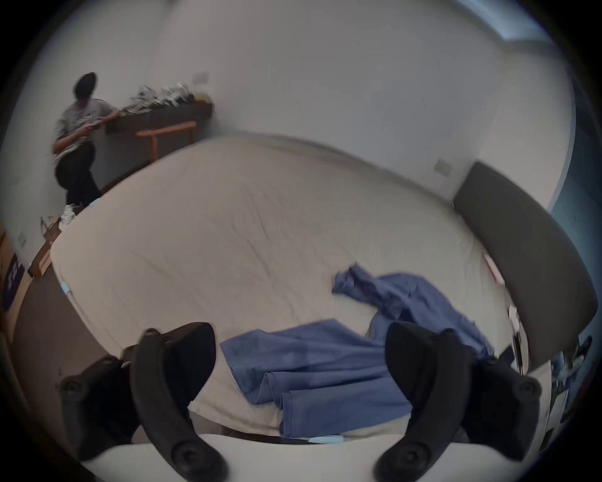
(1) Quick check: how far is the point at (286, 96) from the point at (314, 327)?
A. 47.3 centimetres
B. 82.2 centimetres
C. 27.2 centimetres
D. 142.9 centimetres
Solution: D
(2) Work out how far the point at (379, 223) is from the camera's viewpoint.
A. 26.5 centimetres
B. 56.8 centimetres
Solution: B
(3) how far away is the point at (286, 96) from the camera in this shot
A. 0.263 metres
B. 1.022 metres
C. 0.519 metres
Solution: B
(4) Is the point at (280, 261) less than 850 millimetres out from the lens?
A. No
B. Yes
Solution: B
